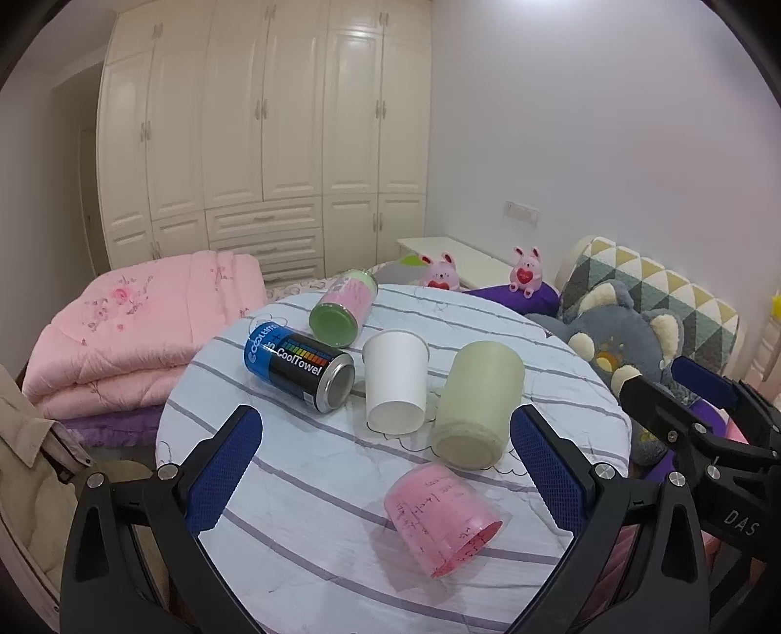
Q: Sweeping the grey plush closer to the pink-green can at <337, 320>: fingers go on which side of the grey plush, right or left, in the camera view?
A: Right.
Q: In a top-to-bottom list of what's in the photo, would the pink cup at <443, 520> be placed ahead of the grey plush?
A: No.
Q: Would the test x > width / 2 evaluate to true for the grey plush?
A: Yes.
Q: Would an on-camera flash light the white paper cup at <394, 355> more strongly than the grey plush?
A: Yes.
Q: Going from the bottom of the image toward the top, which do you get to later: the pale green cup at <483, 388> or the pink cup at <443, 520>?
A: The pale green cup.
